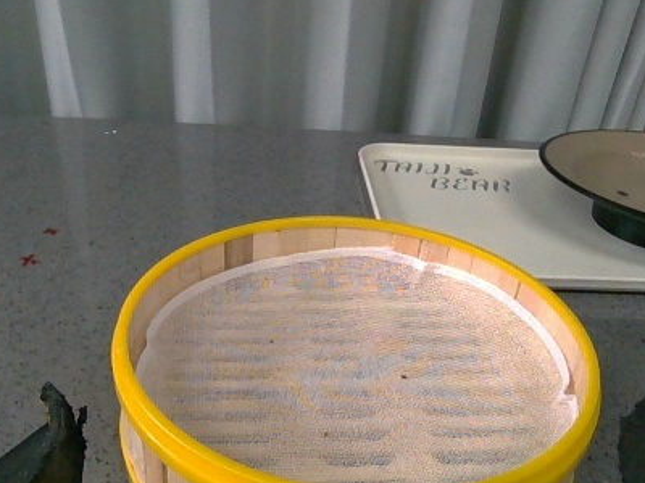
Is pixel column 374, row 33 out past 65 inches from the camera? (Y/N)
N.
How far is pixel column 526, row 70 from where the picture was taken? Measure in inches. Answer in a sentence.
Its depth is about 29.9 inches.
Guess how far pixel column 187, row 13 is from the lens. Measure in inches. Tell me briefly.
About 27.4 inches.
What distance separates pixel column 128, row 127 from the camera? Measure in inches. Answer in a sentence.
That's 28.6 inches.
